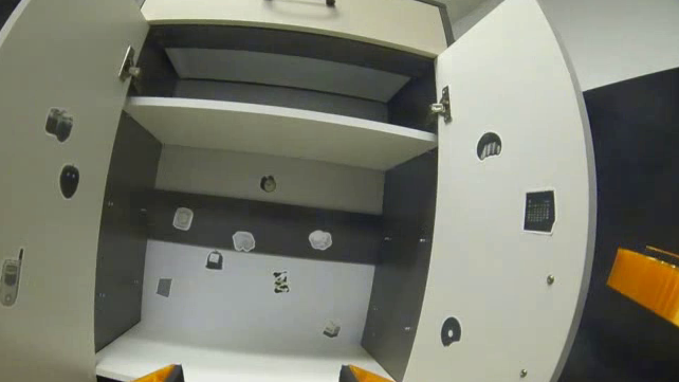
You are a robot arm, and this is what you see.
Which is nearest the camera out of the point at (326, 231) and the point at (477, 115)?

the point at (477, 115)

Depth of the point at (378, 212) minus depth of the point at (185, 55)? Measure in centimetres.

16.4 cm

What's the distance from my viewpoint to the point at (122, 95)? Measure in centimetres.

39.1 cm

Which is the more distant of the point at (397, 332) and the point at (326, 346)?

the point at (326, 346)

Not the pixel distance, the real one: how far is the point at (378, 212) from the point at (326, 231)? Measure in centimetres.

12.1 cm

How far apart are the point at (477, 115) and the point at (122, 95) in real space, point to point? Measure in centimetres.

48.0 cm

